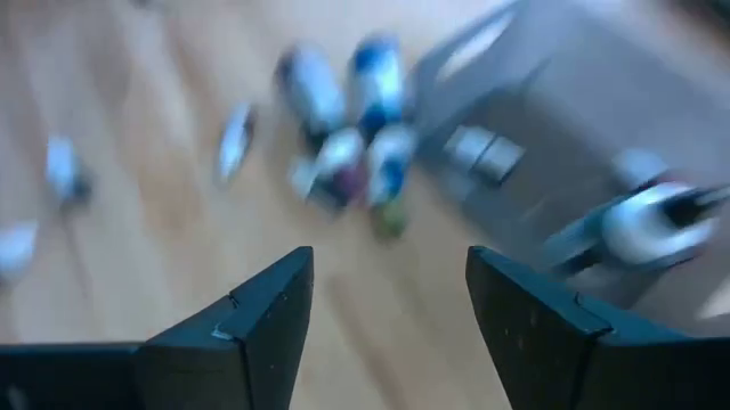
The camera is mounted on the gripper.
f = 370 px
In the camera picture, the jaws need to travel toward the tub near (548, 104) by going up.
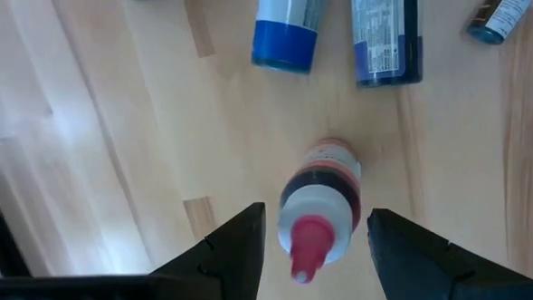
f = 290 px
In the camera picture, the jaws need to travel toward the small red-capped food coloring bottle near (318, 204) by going up.
